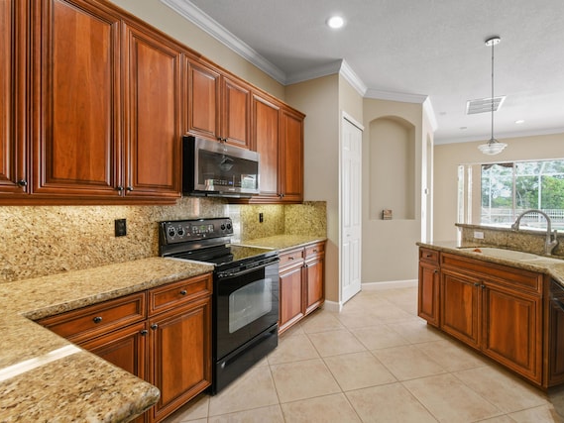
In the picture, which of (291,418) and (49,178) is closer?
(49,178)

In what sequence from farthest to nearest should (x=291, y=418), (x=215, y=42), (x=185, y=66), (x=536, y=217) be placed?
(x=536, y=217) > (x=215, y=42) > (x=185, y=66) > (x=291, y=418)

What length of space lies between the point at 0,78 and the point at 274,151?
211 cm

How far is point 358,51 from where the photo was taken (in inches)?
122

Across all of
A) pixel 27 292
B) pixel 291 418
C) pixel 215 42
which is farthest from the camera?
pixel 215 42

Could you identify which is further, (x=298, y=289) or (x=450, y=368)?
(x=298, y=289)

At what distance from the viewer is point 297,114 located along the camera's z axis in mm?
3431

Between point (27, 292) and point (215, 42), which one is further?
point (215, 42)

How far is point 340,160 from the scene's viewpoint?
3.37 metres

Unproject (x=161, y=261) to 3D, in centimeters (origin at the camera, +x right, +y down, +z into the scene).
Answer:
(-83, 34, 202)

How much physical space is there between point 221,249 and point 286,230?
4.25 feet

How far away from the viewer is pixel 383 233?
14.1ft

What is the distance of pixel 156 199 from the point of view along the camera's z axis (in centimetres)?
194

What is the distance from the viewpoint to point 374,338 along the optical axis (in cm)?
277

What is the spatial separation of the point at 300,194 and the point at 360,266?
1.48 metres

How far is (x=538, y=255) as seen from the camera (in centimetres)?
237

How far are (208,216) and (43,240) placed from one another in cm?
124

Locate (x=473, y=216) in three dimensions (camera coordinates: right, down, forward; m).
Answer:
(4.65, 0.12, 6.84)

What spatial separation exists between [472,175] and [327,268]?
18.0 ft

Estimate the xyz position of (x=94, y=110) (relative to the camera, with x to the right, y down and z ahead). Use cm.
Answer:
(-100, -54, 159)

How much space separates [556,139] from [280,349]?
733 centimetres

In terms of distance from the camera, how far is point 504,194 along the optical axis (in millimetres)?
6552

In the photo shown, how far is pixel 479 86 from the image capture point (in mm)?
3930
